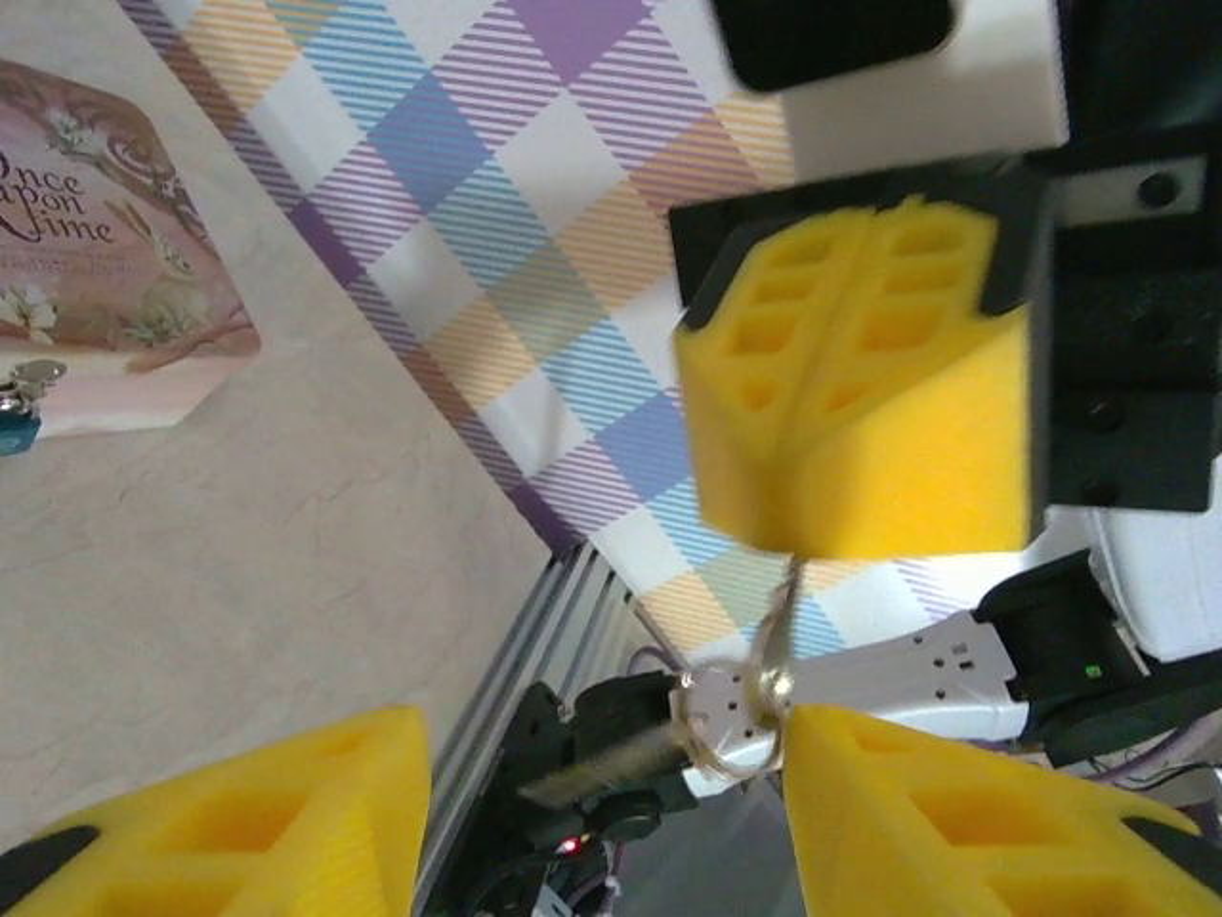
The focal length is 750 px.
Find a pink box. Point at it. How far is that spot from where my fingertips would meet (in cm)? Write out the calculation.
Where the fingertips would meet: pixel (606, 745), depth ≈ 9.3 cm
Pink box: pixel (105, 249), depth ≈ 37.5 cm
Forward = object depth - fingertip depth = 37.5 - 9.3 = 28.2 cm
Right of the fingertips ≈ -25.1 cm
Down from the fingertips ≈ -14.2 cm
Distance = √(forward² + right² + down²) = √(28.2² + (-25.1)² + (-14.2)²) = 40.3 cm
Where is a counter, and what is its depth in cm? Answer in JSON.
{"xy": [287, 574], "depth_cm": 47.3}
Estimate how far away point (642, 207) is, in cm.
66.2
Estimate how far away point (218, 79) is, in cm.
70.0
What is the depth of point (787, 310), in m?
0.113
